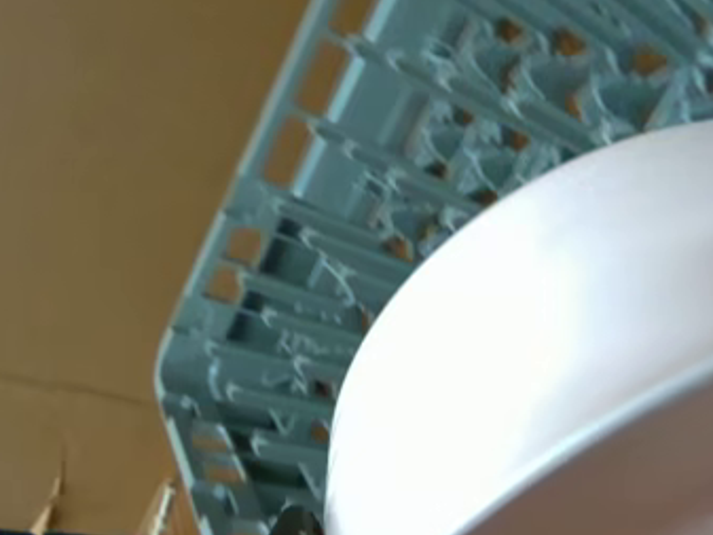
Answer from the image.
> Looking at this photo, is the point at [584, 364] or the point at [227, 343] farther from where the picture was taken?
That would be the point at [227, 343].
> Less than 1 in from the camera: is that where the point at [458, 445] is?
no
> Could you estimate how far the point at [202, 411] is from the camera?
18.5 in, roughly.
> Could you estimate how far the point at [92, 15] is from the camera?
Approximately 19.6 in.
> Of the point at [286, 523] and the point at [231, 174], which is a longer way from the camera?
The more distant is the point at [231, 174].
